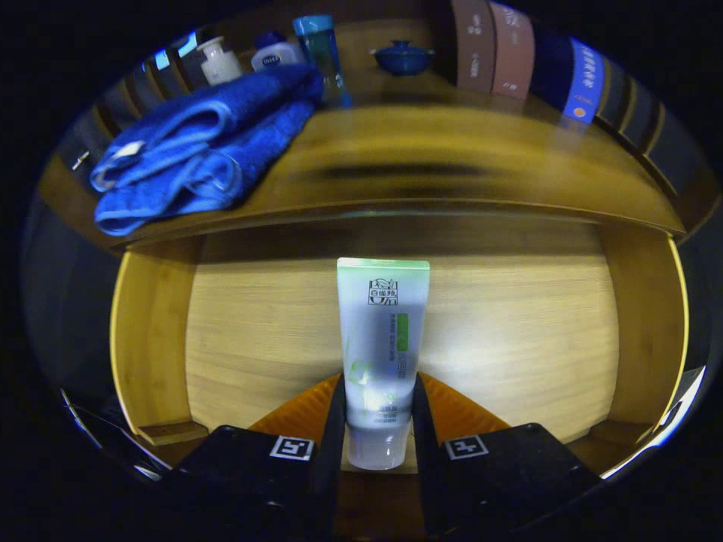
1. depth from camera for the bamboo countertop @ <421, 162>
11.1 cm
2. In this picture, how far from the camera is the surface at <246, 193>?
11.6 cm
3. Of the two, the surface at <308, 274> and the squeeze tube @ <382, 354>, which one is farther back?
the surface at <308, 274>
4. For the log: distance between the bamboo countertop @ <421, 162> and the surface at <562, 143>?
12.8 cm
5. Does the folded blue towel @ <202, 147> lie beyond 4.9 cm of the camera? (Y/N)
Y
